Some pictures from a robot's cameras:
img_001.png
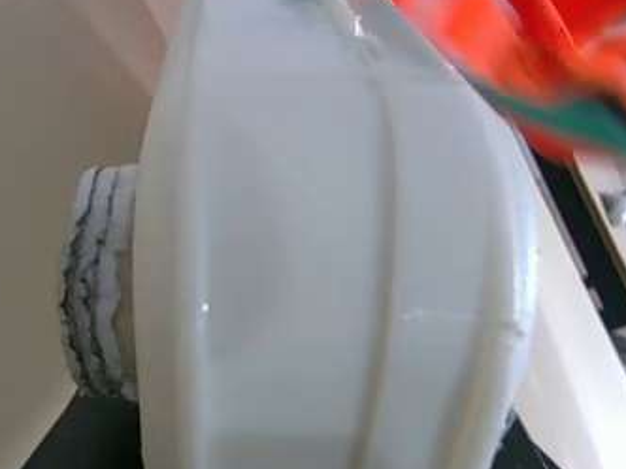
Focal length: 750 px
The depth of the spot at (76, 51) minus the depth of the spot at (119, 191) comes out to 119 mm.
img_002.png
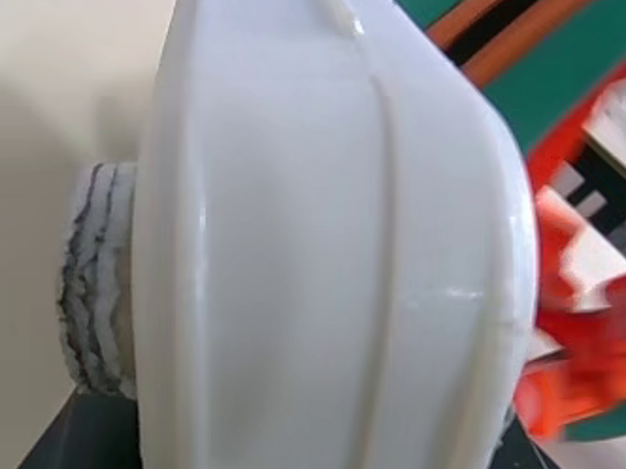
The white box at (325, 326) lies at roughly 55 mm from the camera.
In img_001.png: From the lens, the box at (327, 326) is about 56 mm away.
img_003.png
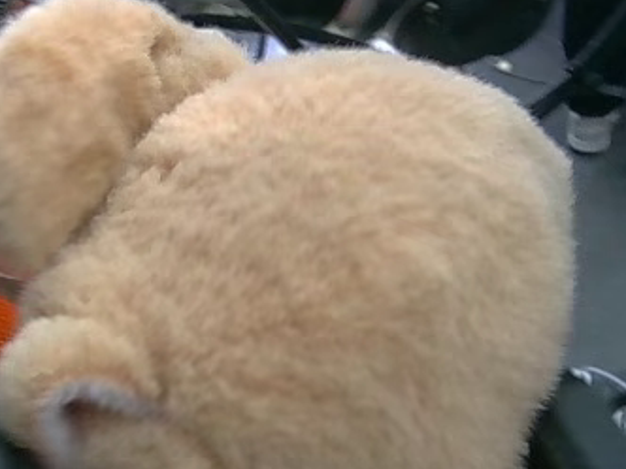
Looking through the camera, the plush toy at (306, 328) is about 68 mm away.
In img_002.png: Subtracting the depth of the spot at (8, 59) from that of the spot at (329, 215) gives -204 mm.
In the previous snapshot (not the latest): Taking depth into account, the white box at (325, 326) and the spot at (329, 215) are 8 mm apart.
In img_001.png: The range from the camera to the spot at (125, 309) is 67 mm.
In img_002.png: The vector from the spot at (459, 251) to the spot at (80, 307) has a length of 34 mm.
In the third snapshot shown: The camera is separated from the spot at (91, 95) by 76 mm.
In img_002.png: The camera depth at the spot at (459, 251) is 58 mm.
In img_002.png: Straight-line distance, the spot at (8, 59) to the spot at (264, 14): 218 mm.
